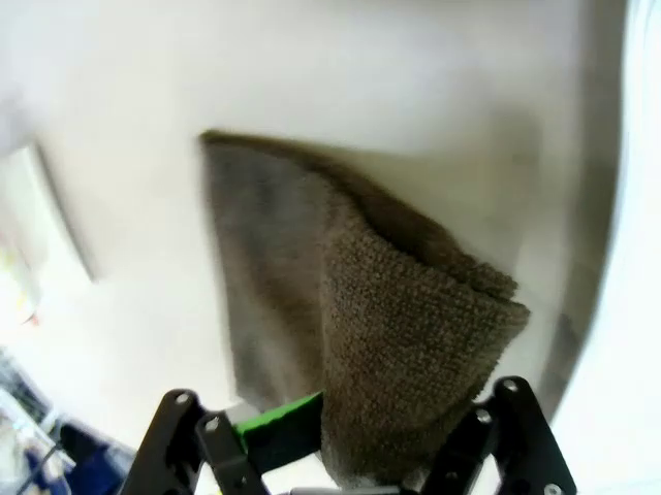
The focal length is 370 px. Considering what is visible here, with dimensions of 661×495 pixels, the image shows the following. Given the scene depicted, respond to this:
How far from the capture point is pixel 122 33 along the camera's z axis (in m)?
0.130

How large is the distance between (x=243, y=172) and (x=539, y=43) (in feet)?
0.387

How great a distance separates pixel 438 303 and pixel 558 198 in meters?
0.070

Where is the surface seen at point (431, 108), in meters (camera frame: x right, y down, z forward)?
(0.034, -0.050, 0.118)

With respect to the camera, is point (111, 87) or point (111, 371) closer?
point (111, 87)

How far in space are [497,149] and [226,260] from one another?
12.8 centimetres

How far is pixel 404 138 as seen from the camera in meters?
0.126

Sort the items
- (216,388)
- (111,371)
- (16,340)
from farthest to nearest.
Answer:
(16,340) → (111,371) → (216,388)

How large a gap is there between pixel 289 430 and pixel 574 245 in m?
0.123

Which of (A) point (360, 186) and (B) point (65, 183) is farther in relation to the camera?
(B) point (65, 183)

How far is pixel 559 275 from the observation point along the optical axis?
0.440ft

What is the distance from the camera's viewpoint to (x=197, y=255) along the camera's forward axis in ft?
0.618

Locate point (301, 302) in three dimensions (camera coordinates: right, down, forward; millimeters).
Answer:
(-12, 19, 153)

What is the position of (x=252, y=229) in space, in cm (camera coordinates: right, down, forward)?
(-3.1, -1.1, 15.1)

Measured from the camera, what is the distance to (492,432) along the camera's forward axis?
0.088m

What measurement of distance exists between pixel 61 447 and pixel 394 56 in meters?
2.311

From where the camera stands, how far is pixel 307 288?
0.149 metres

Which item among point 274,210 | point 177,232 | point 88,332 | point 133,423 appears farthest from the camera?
point 133,423

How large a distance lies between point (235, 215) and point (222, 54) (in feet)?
0.216

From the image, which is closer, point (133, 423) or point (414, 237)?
point (414, 237)

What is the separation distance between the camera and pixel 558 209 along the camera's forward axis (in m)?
0.121

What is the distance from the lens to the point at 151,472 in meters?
0.074

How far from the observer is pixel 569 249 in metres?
0.127
